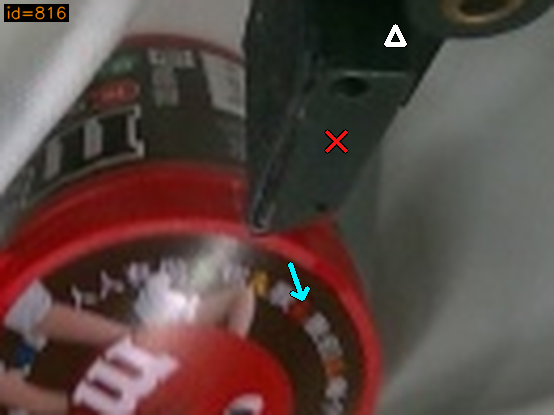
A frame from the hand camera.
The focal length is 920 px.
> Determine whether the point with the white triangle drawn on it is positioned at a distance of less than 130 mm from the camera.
yes
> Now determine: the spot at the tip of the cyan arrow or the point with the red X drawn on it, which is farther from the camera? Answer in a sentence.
Comparing the point with the red X drawn on it and the spot at the tip of the cyan arrow, the more distant object is the spot at the tip of the cyan arrow.
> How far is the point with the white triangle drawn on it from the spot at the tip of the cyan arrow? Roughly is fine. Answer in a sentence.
Between the point with the white triangle drawn on it and the spot at the tip of the cyan arrow, the distance is 66 mm.
